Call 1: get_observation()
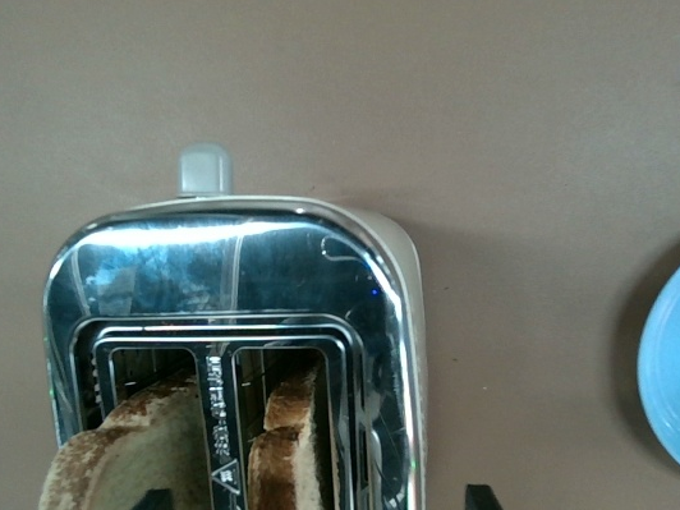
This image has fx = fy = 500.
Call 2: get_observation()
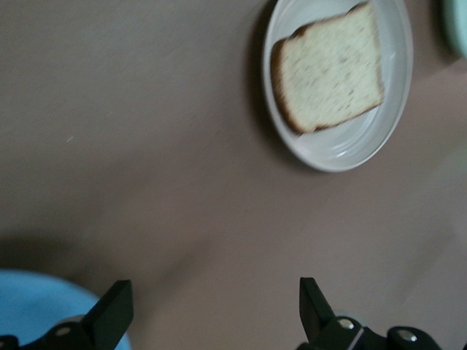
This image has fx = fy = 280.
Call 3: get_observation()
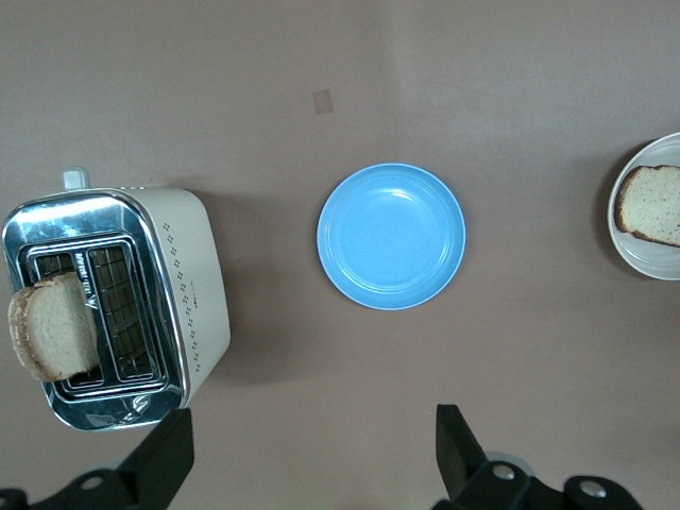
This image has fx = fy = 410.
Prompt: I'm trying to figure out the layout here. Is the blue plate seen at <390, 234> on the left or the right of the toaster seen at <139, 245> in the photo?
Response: right

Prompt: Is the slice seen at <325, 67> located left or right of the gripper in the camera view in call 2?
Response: right

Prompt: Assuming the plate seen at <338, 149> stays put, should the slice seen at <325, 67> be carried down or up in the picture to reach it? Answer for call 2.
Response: down

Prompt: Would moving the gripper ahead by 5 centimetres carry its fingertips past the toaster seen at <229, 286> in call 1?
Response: yes

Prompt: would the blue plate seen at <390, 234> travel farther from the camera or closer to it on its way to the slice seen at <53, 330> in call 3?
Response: closer

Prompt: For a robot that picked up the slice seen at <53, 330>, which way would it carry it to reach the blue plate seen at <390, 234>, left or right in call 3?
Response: right

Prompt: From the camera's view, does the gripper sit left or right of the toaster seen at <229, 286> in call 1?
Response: right

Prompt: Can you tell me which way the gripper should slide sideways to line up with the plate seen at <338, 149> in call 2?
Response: right

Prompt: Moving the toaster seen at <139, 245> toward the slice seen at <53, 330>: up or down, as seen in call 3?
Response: down

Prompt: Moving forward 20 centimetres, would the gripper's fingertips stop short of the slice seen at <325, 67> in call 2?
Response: no

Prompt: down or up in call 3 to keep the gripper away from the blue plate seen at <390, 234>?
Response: down

